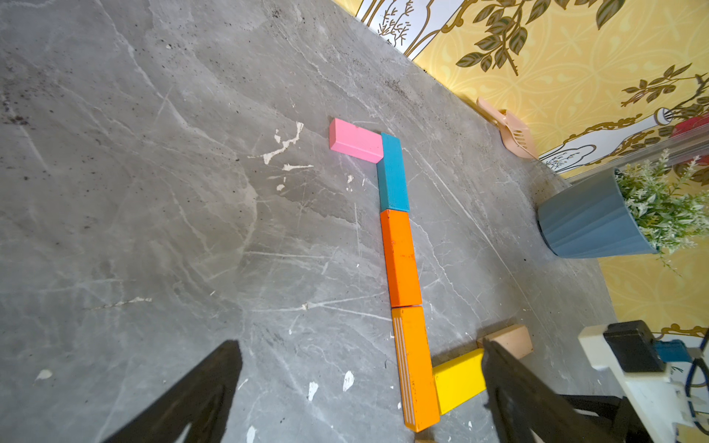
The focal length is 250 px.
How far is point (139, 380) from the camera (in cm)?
13.4
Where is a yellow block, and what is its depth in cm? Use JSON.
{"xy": [459, 377], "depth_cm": 23.4}
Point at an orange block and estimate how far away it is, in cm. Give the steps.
Location: (402, 274)
Endpoints: (385, 259), (414, 255)
Apparent span = √((414 − 385)² + (259 − 255)²) = 29 px
True span ≈ 3.0 cm
Depth = focal length × true span ÷ apparent span = 250 × 3.0 ÷ 29 = 25.9 cm
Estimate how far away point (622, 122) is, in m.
0.532
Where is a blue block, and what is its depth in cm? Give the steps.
Location: (390, 168)
Endpoints: (388, 134), (395, 209)
Apparent span = √((395 − 388)² + (209 − 134)²) = 75 px
True span ≈ 8.8 cm
Depth = focal length × true span ÷ apparent span = 250 × 8.8 ÷ 75 = 29.3 cm
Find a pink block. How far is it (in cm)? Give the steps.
Location: (353, 140)
Endpoints: (329, 132), (383, 150)
Apparent span = √((383 − 329)² + (150 − 132)²) = 57 px
True span ≈ 6.3 cm
Depth = focal length × true span ÷ apparent span = 250 × 6.3 ÷ 57 = 27.6 cm
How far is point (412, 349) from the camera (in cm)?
21.8
